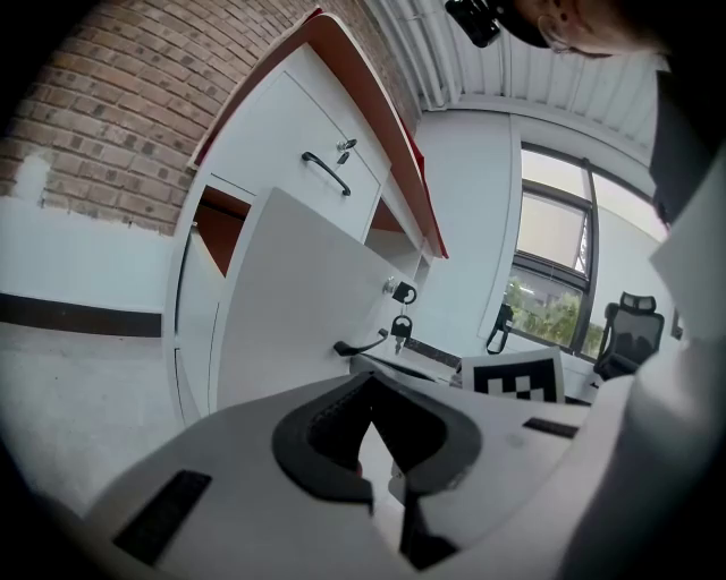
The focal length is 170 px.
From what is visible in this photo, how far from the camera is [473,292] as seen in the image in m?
1.187

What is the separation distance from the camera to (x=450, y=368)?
1172mm

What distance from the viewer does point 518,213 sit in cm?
105.4

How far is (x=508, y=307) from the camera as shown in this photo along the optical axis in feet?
3.954

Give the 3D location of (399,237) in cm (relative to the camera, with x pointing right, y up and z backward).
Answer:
(17.9, 28.7, -89.2)

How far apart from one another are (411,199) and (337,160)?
0.360 metres

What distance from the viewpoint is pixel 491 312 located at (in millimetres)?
1103

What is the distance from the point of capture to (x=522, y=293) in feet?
4.107

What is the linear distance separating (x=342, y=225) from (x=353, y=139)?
0.504ft

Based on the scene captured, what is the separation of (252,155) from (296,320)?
0.202 metres

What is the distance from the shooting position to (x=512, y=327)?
1261mm

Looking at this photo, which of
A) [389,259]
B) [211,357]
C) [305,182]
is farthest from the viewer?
[389,259]

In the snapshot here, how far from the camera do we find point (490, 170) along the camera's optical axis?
1.174 metres

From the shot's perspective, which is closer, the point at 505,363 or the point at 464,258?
the point at 505,363

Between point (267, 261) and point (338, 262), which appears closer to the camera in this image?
point (267, 261)

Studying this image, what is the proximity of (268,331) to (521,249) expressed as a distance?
6.384 ft

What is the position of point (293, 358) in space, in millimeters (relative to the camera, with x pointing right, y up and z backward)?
(-51, -47, -109)

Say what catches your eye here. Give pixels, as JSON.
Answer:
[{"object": "office chair", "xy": [631, 329]}]
